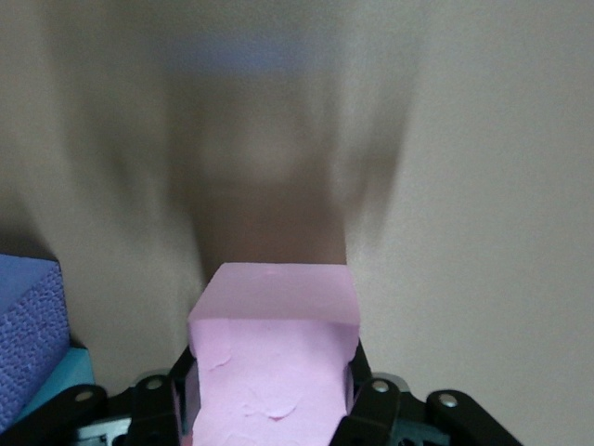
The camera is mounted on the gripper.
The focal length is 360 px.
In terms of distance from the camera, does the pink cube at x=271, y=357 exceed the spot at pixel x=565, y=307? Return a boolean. false
